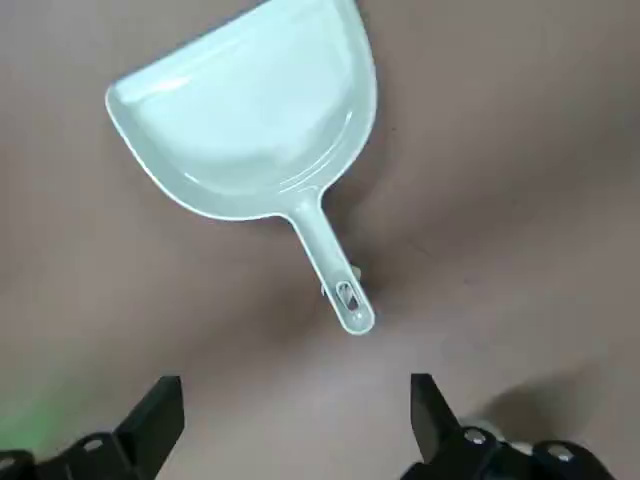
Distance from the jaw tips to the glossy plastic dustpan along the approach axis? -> ~9.3 inches
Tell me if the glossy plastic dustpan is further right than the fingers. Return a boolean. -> false
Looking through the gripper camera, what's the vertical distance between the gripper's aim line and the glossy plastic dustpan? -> 5.7 inches up
